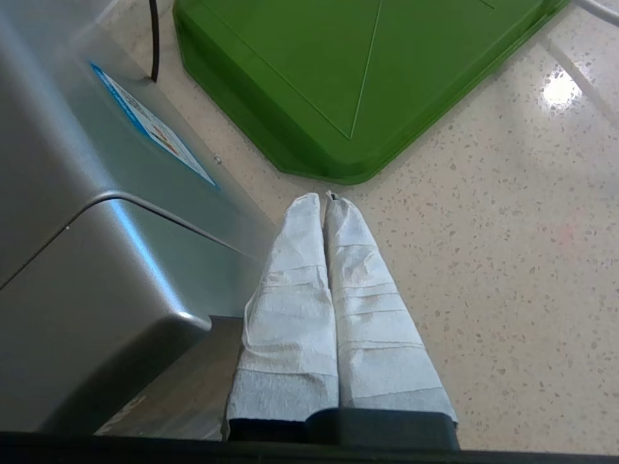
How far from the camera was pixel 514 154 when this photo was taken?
31.2 centimetres

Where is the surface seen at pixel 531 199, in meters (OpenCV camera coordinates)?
(0.158, -0.023, 0.308)

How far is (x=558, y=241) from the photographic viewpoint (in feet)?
0.991

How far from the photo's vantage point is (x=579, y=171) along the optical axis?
0.310 meters

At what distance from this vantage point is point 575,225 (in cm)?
30.4

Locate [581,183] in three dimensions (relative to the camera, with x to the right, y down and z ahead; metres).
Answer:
(0.192, -0.035, 0.308)

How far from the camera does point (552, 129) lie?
12.43 inches

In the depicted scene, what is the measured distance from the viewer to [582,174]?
1.014 feet

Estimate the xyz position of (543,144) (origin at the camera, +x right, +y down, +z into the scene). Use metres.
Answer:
(0.169, -0.064, 0.315)

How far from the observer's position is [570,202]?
0.307m

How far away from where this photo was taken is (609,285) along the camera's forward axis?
291mm

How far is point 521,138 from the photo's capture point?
1.034 ft
